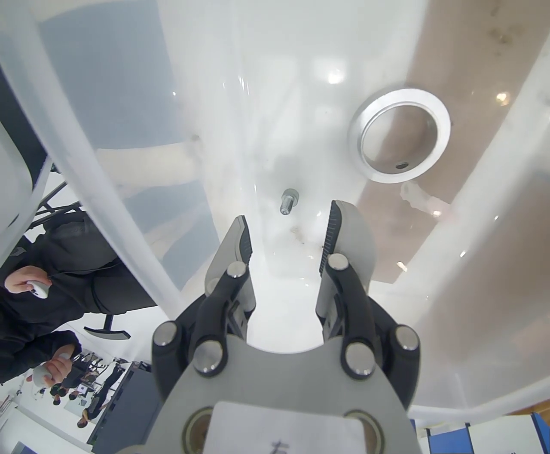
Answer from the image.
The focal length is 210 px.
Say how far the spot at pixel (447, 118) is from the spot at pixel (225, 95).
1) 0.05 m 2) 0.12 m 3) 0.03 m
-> 2
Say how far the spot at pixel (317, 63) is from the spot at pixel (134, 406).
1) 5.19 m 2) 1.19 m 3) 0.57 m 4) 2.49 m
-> 1
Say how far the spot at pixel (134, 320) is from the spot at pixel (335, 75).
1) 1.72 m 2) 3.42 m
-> 2
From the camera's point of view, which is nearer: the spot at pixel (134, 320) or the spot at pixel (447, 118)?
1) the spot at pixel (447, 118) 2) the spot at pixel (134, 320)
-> 1
